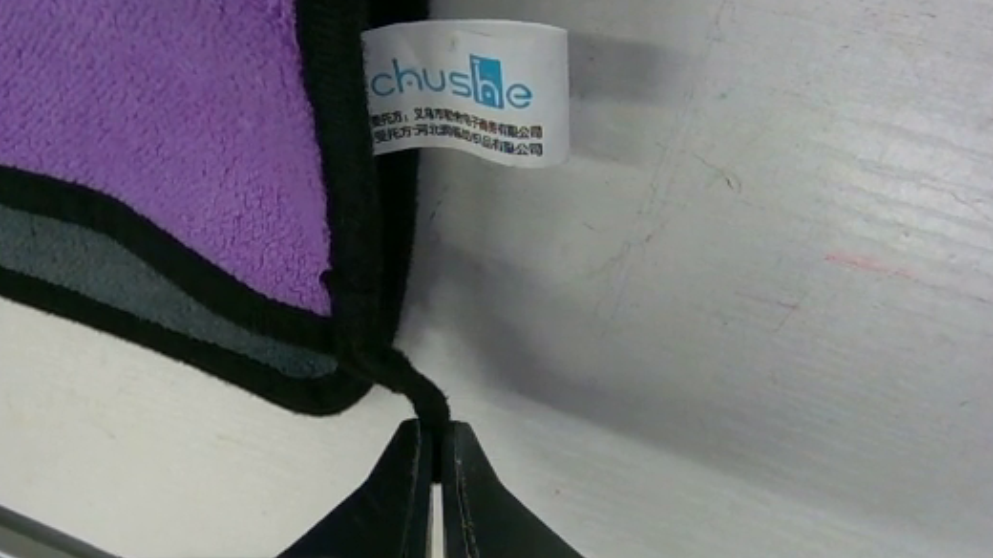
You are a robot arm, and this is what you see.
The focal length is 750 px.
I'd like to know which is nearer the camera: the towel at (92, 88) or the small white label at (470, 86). the small white label
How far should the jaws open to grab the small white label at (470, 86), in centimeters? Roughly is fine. roughly 2 centimeters
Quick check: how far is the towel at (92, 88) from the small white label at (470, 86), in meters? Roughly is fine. roughly 0.08 meters
